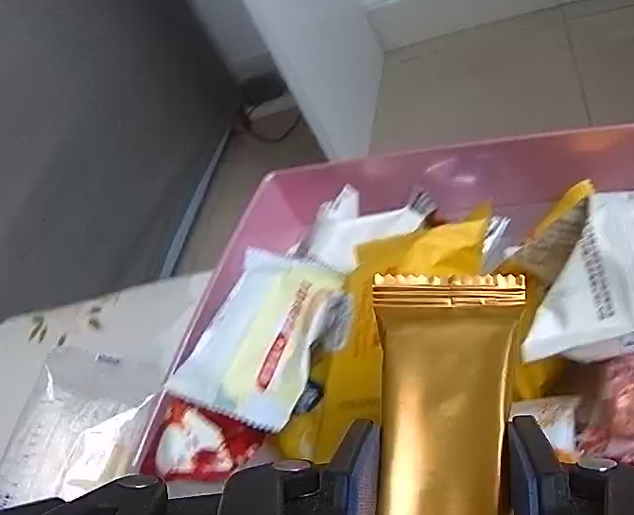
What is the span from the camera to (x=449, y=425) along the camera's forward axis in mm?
135

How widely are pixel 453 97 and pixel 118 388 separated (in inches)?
31.45

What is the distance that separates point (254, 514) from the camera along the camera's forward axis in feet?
0.28

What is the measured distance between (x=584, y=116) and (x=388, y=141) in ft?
0.97

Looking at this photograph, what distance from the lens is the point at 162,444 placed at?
0.29m

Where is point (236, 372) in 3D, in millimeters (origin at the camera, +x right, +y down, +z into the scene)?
(-35, 49, 302)

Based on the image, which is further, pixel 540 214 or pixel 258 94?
pixel 258 94

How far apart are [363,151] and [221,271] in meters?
0.68

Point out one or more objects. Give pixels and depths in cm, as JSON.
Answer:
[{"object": "gold foil bar", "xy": [445, 416], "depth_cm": 13.6}]

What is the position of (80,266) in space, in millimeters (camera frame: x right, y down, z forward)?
(-285, 11, 815)

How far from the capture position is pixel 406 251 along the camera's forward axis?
281 millimetres

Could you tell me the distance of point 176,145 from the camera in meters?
1.04

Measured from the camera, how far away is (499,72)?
1062 millimetres

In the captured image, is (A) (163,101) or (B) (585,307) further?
(A) (163,101)

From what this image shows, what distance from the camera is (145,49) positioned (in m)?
1.00

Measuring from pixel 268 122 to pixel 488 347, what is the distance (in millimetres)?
1118

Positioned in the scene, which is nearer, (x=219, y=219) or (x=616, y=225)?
(x=616, y=225)

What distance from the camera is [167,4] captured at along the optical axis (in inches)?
42.22
